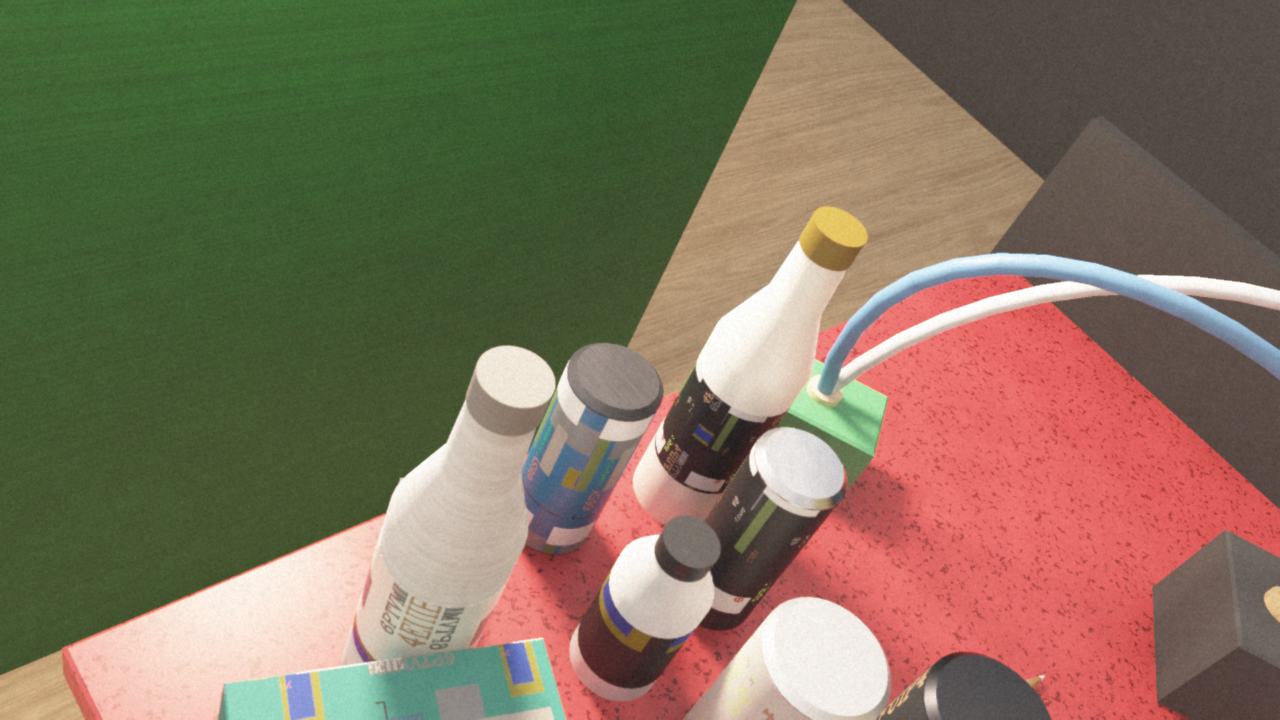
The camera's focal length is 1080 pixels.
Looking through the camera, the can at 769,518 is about 55.6 cm away.
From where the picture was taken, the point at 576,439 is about 55.8 cm away.
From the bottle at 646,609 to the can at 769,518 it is 8.1 cm.
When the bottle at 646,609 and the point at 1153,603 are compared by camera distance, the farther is the point at 1153,603.
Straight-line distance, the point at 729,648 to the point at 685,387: 15.5 cm.
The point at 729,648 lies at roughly 63.0 cm from the camera.
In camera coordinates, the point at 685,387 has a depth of 63.0 cm.
